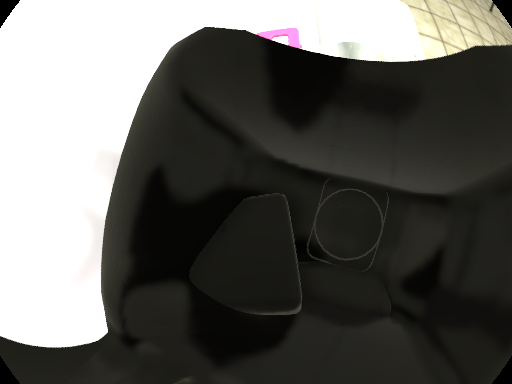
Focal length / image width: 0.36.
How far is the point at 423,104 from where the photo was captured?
1.3 cm

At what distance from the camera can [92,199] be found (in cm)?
11.6

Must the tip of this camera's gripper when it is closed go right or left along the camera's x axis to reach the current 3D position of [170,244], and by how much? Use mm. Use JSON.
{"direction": "left", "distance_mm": 21}

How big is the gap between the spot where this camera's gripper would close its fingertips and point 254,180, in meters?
0.099

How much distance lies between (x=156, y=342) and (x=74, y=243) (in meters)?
0.166

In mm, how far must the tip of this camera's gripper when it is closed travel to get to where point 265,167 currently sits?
97

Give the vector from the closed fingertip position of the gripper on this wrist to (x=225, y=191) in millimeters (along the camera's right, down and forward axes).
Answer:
(-10, 27, -106)

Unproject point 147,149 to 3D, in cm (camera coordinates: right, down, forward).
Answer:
(-1.6, -0.6, 2.3)

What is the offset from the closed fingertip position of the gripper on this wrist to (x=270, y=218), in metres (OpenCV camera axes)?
(0.002, 0.035, -0.106)

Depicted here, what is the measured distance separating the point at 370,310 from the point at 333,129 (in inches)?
2.11

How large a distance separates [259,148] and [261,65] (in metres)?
0.035

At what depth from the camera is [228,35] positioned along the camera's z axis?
0.045ft

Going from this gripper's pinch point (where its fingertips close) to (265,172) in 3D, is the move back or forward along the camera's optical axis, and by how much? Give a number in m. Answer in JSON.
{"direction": "back", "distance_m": 0.094}

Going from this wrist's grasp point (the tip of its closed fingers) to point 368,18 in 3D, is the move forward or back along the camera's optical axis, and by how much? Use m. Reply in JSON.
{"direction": "forward", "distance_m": 0.069}

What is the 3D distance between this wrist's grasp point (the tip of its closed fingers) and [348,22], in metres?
0.420

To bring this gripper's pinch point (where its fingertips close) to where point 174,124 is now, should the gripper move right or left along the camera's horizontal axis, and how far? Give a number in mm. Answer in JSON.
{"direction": "left", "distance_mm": 17}

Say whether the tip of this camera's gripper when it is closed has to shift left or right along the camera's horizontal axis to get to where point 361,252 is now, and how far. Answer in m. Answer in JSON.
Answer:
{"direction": "right", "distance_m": 0.034}

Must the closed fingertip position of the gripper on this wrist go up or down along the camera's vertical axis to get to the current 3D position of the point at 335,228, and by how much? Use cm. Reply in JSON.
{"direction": "down", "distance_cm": 4.0}

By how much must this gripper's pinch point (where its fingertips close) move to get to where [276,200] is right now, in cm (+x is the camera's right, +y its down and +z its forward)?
(0.4, 3.0, -10.2)

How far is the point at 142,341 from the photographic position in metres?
0.014
